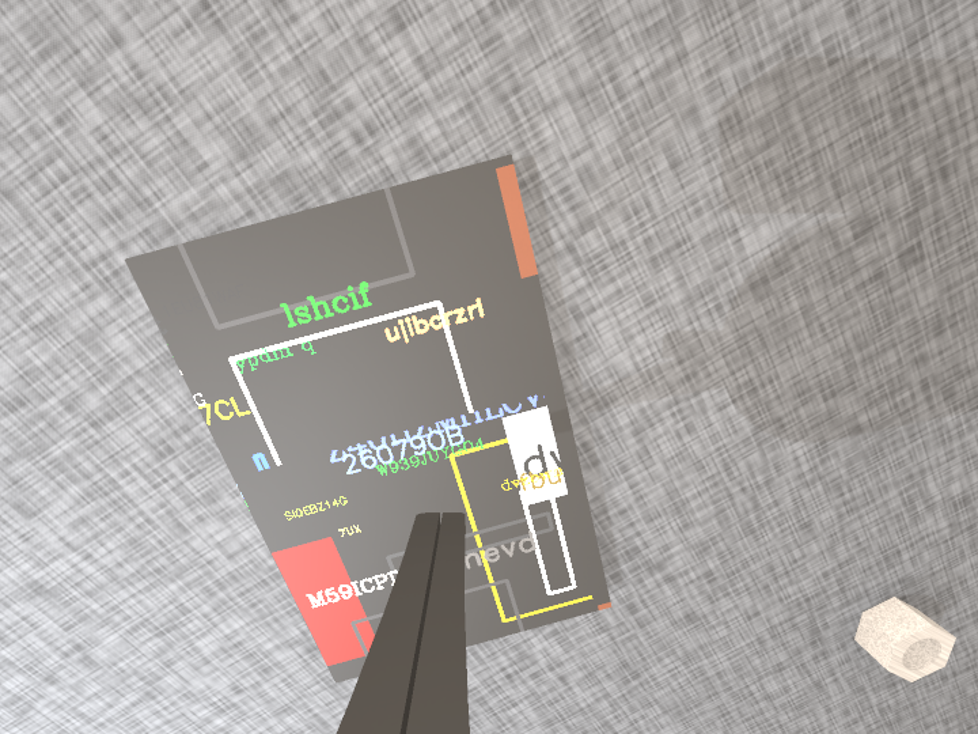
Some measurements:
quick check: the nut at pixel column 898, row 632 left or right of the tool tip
Right
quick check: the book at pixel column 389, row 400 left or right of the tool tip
Left
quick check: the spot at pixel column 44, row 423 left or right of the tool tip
Left
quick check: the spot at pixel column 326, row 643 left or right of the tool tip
Left
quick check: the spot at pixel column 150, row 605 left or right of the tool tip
Left
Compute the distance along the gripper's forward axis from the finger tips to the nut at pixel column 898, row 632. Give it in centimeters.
5.7 centimeters
